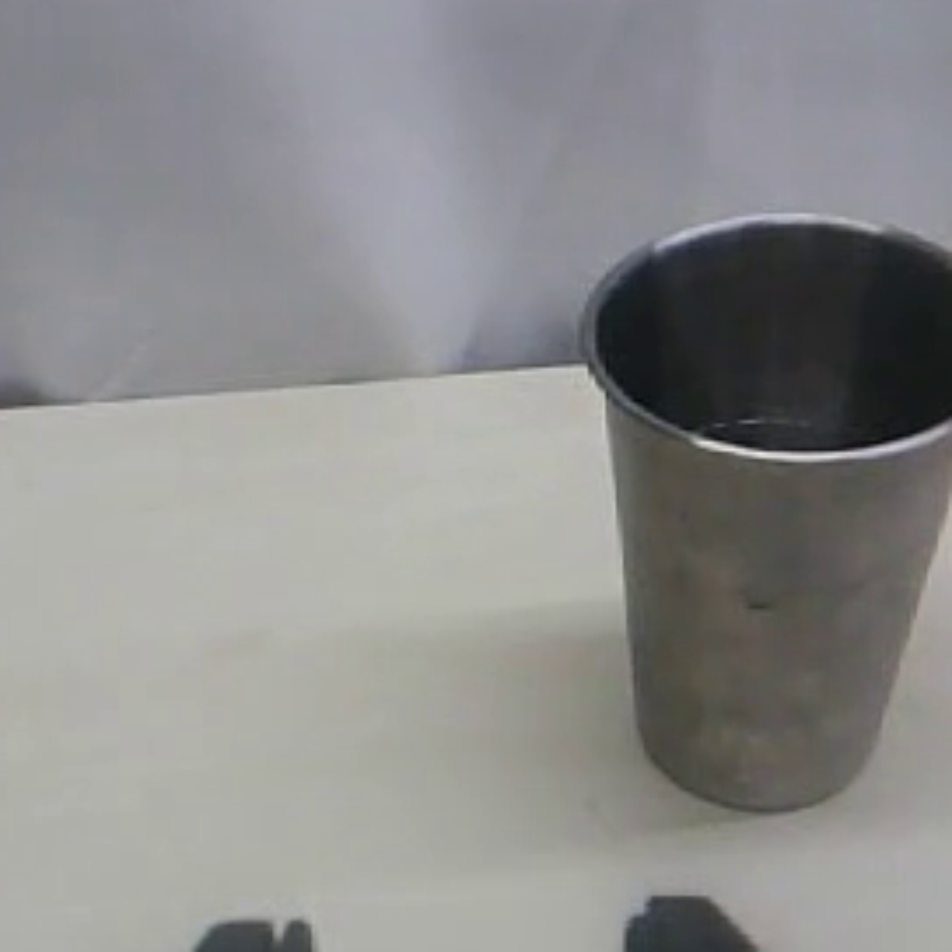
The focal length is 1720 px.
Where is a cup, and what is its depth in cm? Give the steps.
Position in the image: (792, 365)
Endpoints: (647, 753), (842, 221)
Size in the image = √((842 − 647)² + (753 − 221)²) = 567 px
True size ≈ 13.8 cm
Distance = focal length × true size ÷ size in the image = 1720 × 13.8 ÷ 567 = 41.9 cm
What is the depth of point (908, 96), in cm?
53.5
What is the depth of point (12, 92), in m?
0.515
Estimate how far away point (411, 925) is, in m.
0.416
